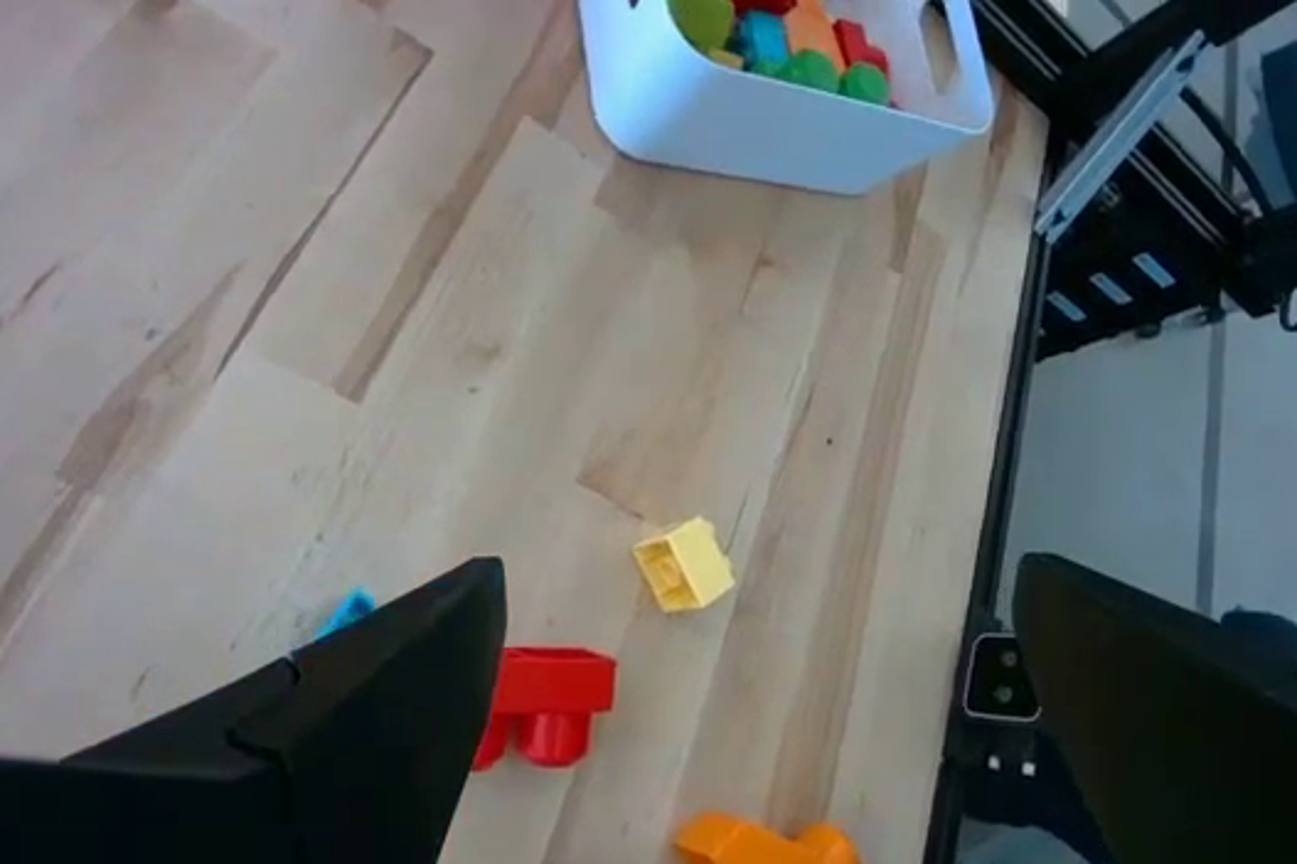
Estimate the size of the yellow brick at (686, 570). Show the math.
Actual span ≈ 3.3 cm
Endpoints: (667, 531), (704, 606)
Apparent span = √((704 − 667)² + (606 − 531)²) = 84 px
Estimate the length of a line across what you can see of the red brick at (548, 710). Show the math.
Actual span ≈ 4.1 cm
Endpoints: (534, 765), (565, 648)
Apparent span = √((565 − 534)² + (765 − 648)²) = 121 px
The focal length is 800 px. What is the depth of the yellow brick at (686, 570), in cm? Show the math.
Depth = focal length × actual span ÷ apparent span = 800 × 3.3 ÷ 84 = 31.4 cm
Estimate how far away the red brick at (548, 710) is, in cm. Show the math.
Depth = focal length × actual span ÷ apparent span = 800 × 4.1 ÷ 121 = 27.1 cm
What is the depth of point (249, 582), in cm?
26.2
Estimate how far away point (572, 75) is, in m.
0.373
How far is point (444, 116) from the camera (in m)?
0.335
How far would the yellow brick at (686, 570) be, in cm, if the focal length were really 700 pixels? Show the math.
Depth = focal length × actual span ÷ apparent span = 700 × 3.3 ÷ 84 = 27.5 cm
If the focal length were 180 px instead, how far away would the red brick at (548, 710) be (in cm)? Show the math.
Depth = focal length × actual span ÷ apparent span = 180 × 4.1 ÷ 121 = 6.1 cm
